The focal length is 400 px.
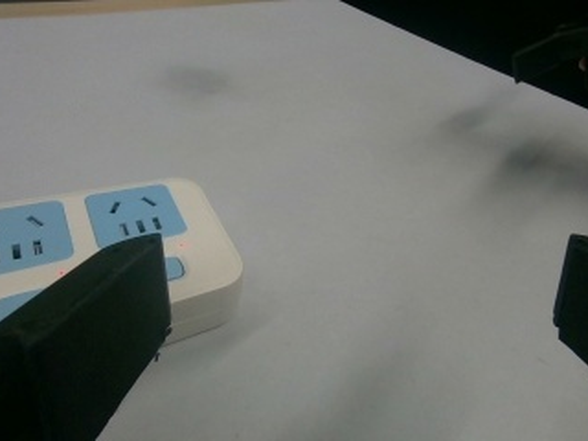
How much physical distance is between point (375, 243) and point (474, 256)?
6.6 centimetres

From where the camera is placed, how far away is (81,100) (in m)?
0.29

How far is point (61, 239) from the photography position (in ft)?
0.52

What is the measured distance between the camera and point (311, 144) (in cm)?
30.0

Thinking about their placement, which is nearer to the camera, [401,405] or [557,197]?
[401,405]

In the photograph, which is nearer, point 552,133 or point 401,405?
point 401,405

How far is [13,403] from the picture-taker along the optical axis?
5.7 cm

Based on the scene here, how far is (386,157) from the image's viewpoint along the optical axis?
306mm

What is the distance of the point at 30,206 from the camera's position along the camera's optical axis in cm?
16.8

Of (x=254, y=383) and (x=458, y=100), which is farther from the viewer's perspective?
(x=458, y=100)

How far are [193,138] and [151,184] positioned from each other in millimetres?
95

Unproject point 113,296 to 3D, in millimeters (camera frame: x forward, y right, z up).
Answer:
(72, -31, -13)

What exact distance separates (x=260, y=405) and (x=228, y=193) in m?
0.13

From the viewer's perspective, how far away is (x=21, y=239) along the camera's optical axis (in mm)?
155

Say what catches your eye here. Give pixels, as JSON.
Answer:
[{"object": "power strip", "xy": [81, 248]}]

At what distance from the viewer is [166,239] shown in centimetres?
16.9

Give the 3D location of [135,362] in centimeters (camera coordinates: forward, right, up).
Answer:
(7.8, -3.0, -2.7)

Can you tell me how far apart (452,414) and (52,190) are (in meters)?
0.23
